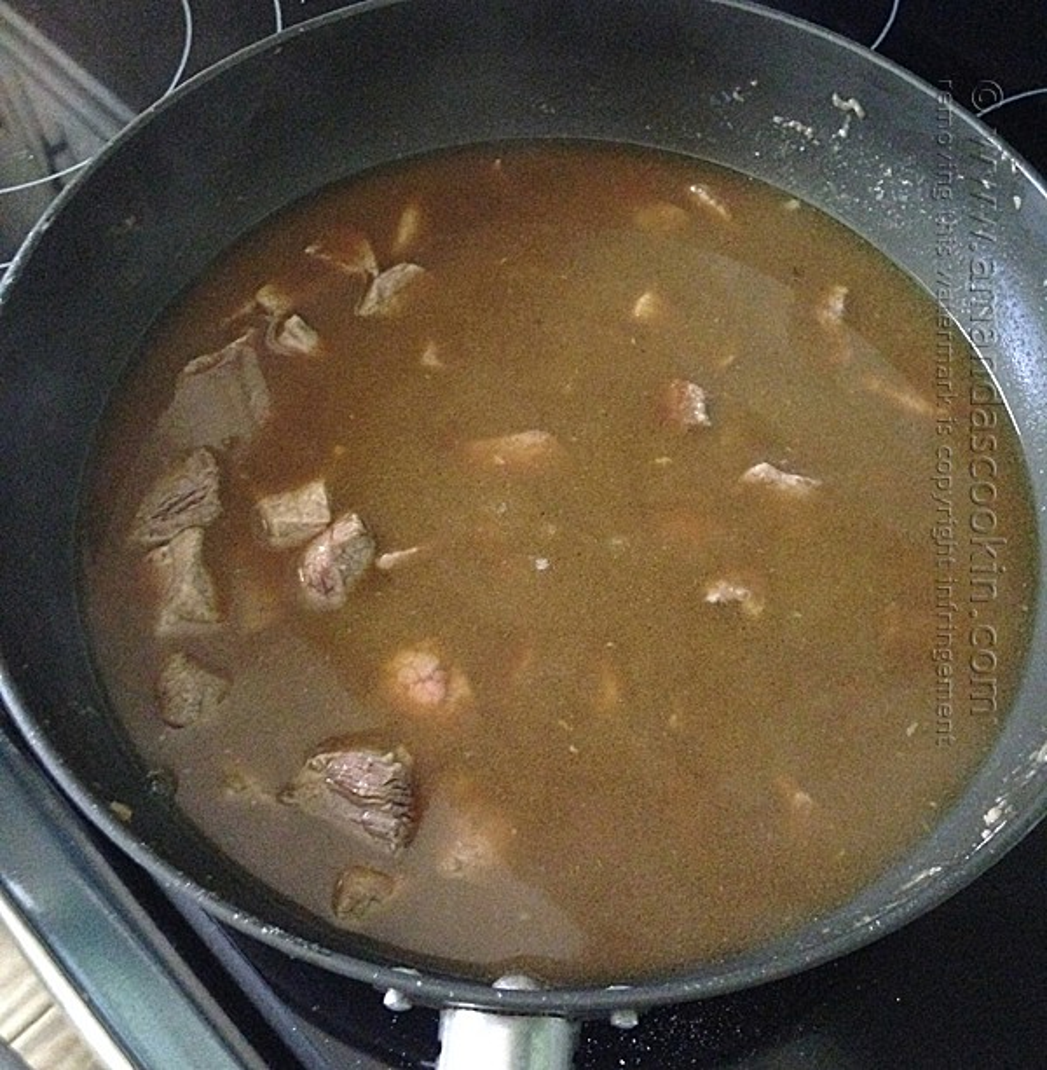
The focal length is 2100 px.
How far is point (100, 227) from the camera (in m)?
0.658
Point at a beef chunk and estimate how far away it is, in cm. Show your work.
Position in the image: (358, 789)
Edge pixels: (301, 770), (412, 809)
Size in the image = sqrt((412 - 301)^2 + (809 - 770)^2) = 118 px
Physical size: about 3.3 cm
Distance from the camera = focal length * physical size / size in the image = 2100 * 3.3 / 118 = 58.7 cm
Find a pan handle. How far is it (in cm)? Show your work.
Position in the image: (505, 1039)
Edge pixels: (440, 1037), (573, 1039)
Size in the image = sqrt((573 - 440)^2 + (1039 - 1037)^2) = 133 px
Physical size: about 3.3 cm
Distance from the camera = focal length * physical size / size in the image = 2100 * 3.3 / 133 = 52.1 cm
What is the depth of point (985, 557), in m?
0.651
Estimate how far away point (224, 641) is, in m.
0.623
